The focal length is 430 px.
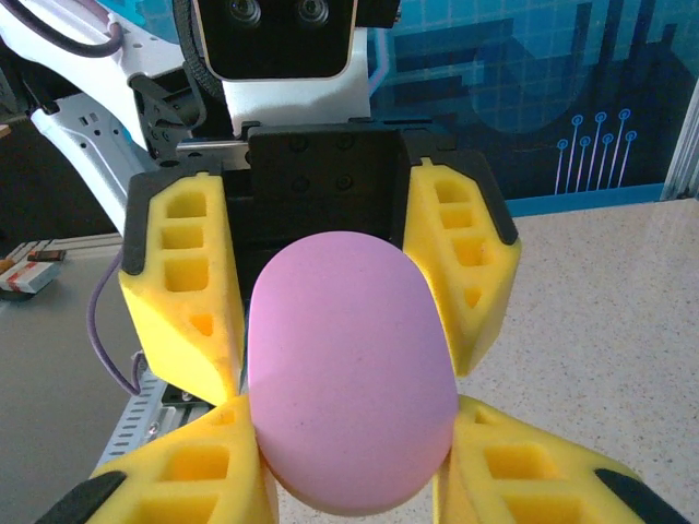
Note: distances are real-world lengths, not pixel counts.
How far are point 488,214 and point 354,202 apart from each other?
0.170 ft

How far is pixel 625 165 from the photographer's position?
0.75 metres

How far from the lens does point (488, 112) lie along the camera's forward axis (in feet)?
2.31

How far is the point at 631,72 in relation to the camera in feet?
2.16

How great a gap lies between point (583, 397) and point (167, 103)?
469mm

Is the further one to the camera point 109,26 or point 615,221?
point 615,221

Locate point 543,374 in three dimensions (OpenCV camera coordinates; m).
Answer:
(0.216, 0.122, 0.477)

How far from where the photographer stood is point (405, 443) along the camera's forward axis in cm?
7.7

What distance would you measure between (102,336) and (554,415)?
2.053 ft

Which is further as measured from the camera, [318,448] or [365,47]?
[365,47]

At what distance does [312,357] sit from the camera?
82 mm

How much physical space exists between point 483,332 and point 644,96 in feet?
2.54

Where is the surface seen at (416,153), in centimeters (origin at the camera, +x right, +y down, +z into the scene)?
(2.1, -3.7, 14.0)

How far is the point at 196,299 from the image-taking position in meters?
0.10

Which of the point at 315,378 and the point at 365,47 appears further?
the point at 365,47

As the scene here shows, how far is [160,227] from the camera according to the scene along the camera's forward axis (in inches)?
4.43

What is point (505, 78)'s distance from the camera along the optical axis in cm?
67.0
